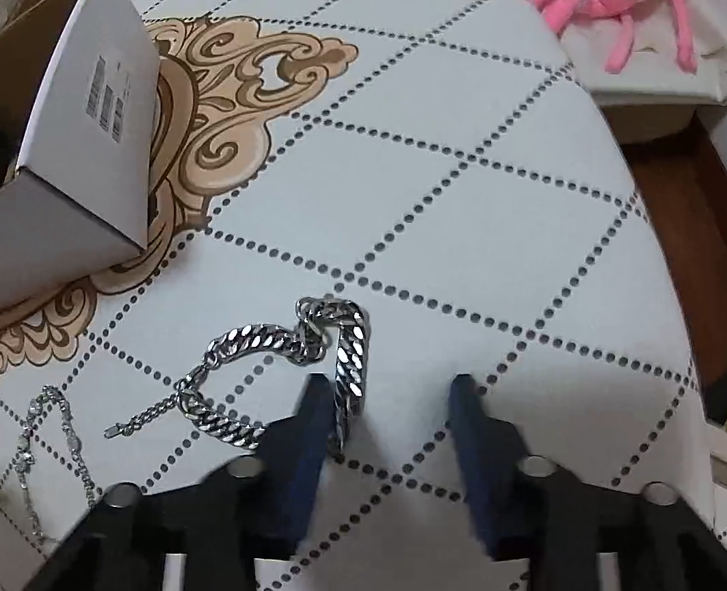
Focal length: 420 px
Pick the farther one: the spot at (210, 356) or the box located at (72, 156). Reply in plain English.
The spot at (210, 356), by depth.
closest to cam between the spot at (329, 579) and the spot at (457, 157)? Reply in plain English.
The spot at (329, 579) is nearer.
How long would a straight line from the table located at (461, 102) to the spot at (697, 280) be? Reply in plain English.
Around 0.639 m.
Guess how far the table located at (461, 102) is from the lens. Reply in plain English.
I'd say 0.154 m.
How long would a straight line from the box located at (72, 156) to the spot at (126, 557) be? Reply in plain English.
Estimated: 0.117 m.
